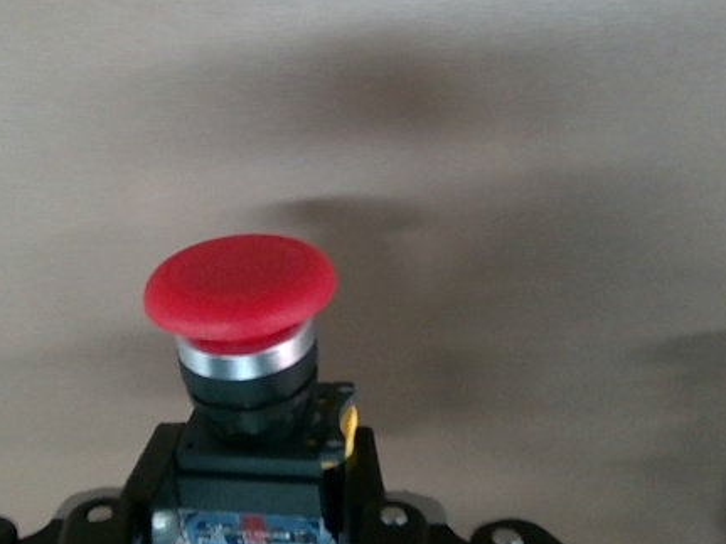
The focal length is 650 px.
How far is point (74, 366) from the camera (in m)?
0.230
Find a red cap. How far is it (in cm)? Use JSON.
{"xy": [233, 293], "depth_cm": 12.6}
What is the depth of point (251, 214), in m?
0.205
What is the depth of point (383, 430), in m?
0.218
